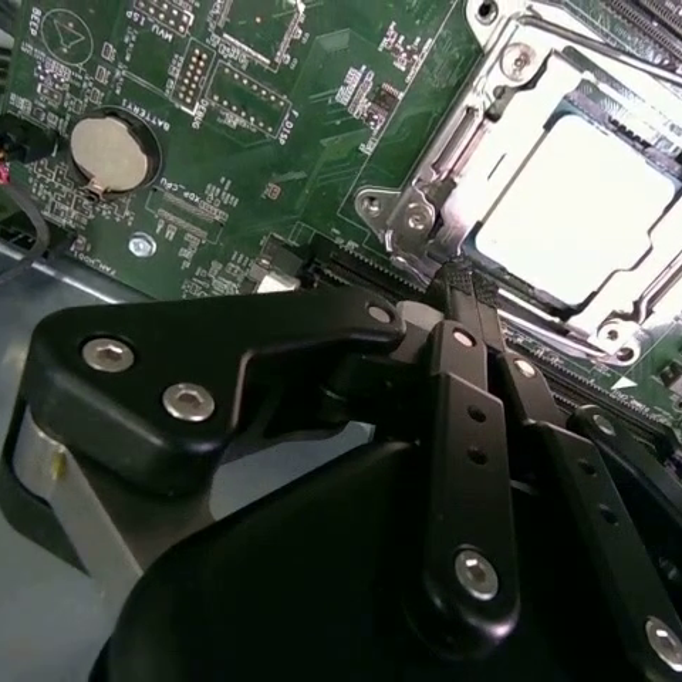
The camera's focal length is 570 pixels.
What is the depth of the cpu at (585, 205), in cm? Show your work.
True size ≈ 4.4 cm
Edges: (532, 285), (626, 144)
Size in pixels = √((626 − 532)² + (285 − 144)²) = 169 px
Depth = focal length × true size / size in pixels = 570 × 4.4 / 169 = 14.8 cm
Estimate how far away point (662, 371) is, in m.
0.19
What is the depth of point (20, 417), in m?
0.07
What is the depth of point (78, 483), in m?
0.07
